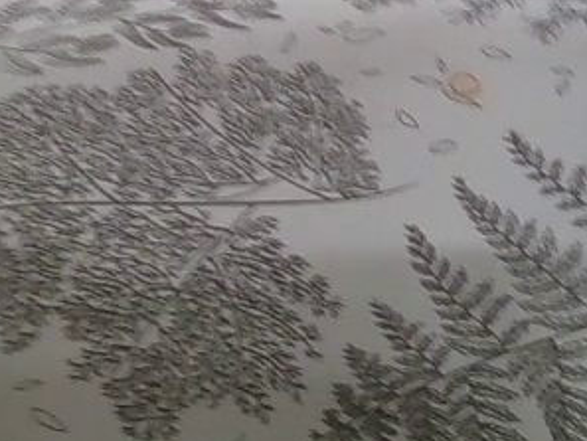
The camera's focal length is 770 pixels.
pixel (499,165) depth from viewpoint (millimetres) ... 193
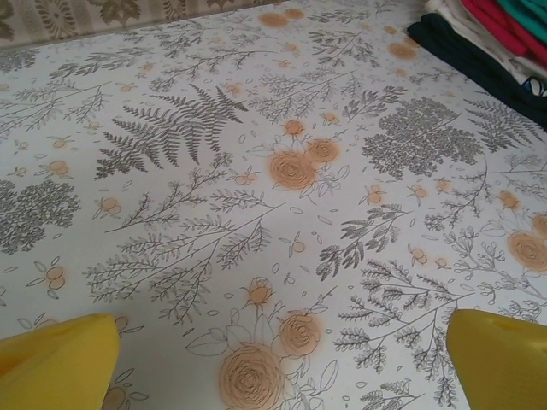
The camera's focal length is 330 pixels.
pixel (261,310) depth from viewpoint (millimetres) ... 226
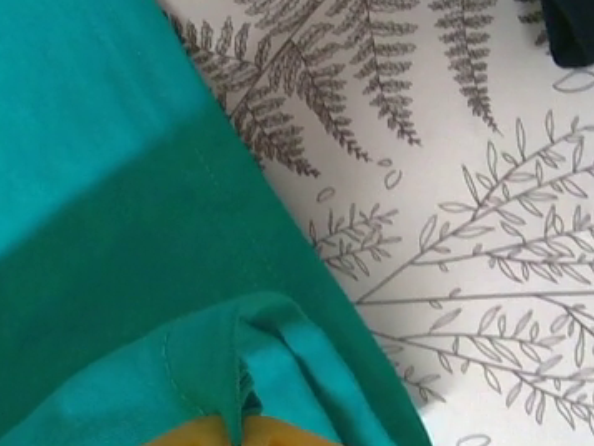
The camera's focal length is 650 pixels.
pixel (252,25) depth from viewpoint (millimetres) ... 163
